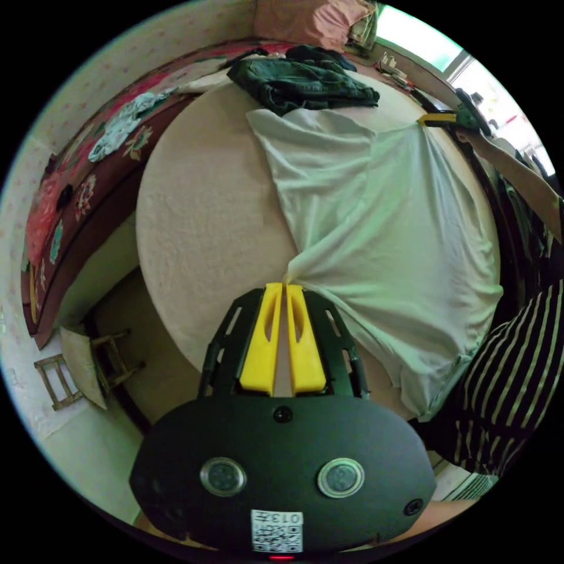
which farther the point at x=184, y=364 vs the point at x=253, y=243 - The point at x=184, y=364
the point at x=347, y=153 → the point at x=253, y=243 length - 211 millimeters
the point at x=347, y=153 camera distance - 201 millimeters
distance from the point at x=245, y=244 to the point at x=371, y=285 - 171 millimeters
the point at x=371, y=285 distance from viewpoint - 203 millimeters
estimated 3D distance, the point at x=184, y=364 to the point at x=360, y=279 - 1164 millimeters
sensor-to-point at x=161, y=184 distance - 178 millimeters
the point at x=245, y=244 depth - 192 millimeters
